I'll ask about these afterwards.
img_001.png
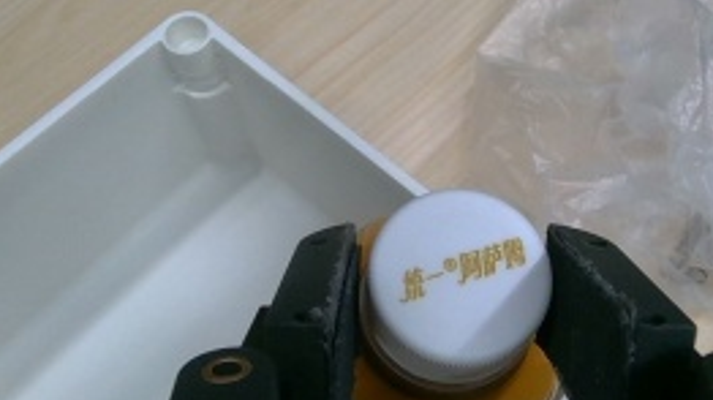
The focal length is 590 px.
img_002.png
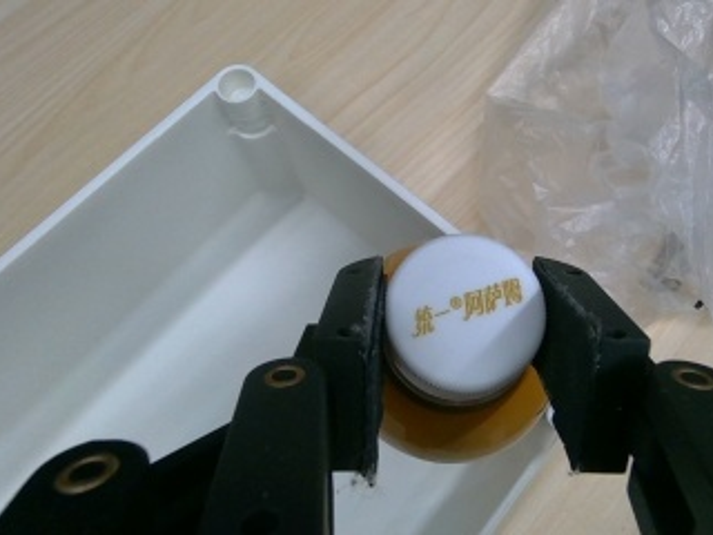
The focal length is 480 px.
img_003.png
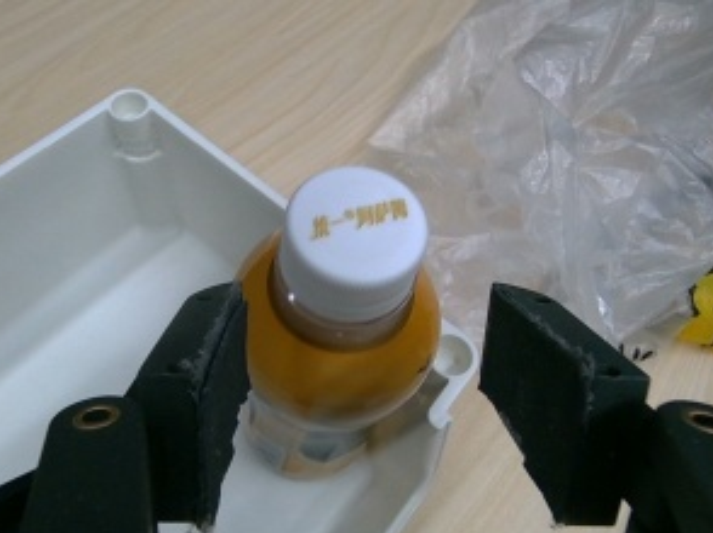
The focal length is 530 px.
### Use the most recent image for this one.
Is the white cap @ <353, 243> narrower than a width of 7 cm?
Yep.

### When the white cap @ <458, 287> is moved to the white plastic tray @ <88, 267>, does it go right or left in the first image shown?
Left.

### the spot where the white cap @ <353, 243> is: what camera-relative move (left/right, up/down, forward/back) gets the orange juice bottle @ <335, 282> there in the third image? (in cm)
0.3 cm to the right; 0.8 cm up; 0.2 cm forward.

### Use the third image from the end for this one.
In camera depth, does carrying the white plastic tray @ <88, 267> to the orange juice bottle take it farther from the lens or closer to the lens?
Closer.

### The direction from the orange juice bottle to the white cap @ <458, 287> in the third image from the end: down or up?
Up.

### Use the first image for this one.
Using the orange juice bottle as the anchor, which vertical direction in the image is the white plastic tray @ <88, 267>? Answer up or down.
Up.

